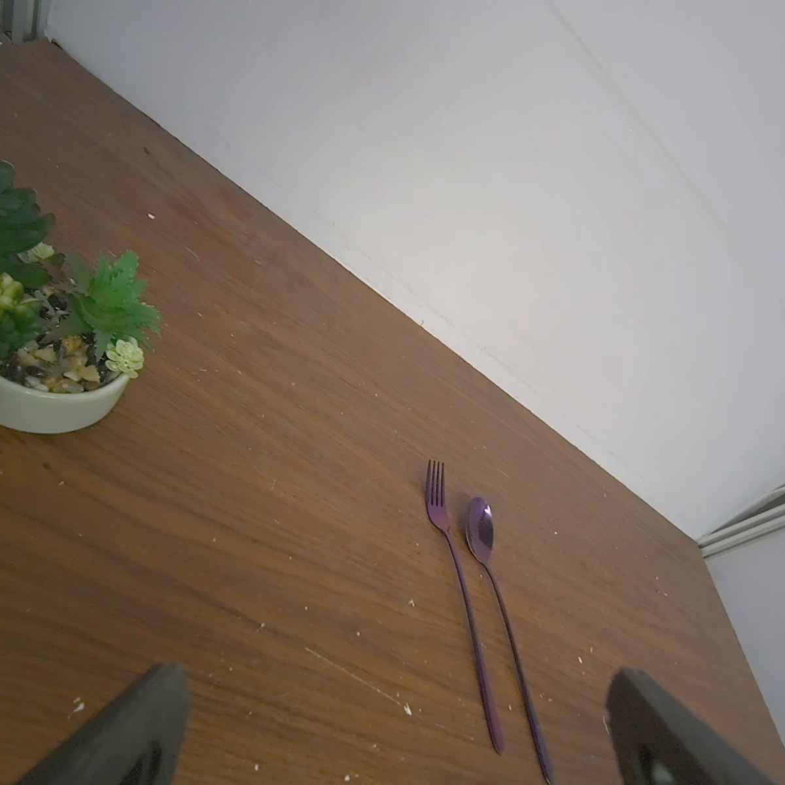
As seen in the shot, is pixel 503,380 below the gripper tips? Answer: no
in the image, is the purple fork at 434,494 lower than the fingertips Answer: no
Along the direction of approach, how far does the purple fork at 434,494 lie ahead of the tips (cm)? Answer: 30.0
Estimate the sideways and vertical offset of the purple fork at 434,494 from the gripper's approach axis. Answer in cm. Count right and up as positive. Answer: [4.2, -17.5]
